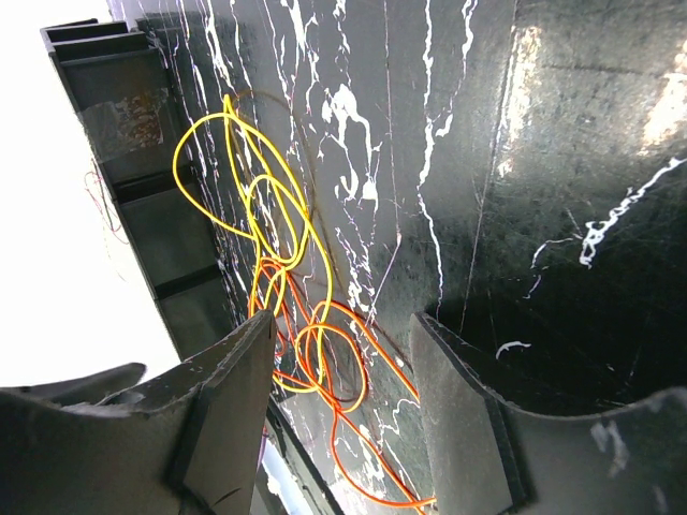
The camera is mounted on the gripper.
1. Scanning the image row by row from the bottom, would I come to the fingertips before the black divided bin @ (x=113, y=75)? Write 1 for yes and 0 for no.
1.
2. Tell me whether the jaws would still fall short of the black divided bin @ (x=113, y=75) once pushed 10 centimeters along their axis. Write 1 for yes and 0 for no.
1
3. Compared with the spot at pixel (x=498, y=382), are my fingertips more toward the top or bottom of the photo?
The fingertips are closer to the top edge than the spot at pixel (x=498, y=382).
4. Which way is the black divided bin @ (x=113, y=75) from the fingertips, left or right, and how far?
The left-right offset of the black divided bin @ (x=113, y=75) with respect to the end effector is 18.3 centimeters left.
